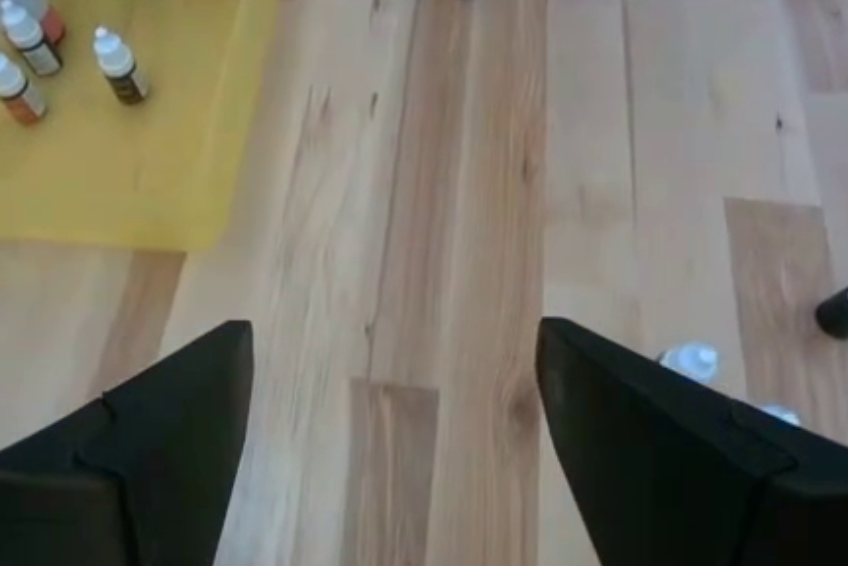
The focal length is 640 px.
Question: A crop window starts centred on the image; to move it farther from the yellow tray at (116, 173), should it slide left or right?
Answer: right

Question: What sign is the yellow tray at (116, 173)'s horizontal offset from centre if rightward counts as positive, negative or positive?
Answer: negative

